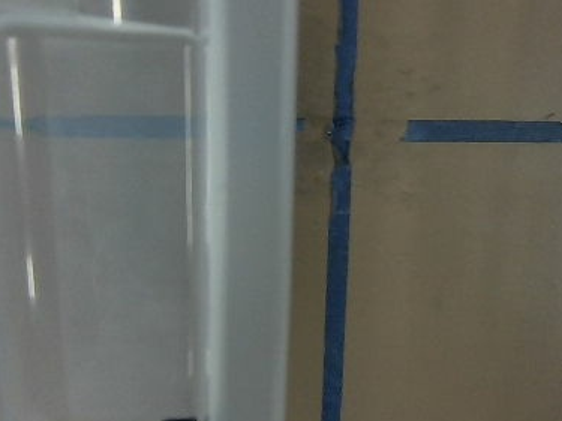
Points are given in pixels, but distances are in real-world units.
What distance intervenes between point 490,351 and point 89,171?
0.698ft

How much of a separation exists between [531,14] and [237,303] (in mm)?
191

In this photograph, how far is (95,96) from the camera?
1.007 ft

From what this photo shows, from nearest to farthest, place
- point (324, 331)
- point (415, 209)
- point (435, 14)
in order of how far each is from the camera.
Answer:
1. point (435, 14)
2. point (415, 209)
3. point (324, 331)

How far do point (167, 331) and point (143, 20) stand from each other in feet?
0.479

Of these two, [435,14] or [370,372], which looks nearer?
[435,14]

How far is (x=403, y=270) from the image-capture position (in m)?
0.333

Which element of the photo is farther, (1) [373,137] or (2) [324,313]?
(2) [324,313]

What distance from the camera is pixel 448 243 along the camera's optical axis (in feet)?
1.076

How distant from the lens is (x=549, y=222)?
1.064ft

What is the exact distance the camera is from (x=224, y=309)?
0.340 metres

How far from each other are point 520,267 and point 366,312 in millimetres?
79

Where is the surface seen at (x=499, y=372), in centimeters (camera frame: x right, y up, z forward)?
(11.3, -8.4, 35.2)

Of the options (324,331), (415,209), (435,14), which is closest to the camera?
(435,14)

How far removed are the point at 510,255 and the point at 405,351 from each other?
0.071 metres

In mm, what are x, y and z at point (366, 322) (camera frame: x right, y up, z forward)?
(42, -55, 342)

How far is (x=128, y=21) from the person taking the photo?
0.971 ft

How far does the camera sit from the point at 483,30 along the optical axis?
29.5 cm

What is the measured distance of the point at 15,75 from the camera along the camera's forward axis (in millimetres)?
305

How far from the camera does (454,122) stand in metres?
0.308

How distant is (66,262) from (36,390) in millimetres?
69

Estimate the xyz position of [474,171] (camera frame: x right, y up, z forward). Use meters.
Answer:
(0.090, 0.018, 0.316)

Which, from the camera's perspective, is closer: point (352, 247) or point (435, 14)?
point (435, 14)
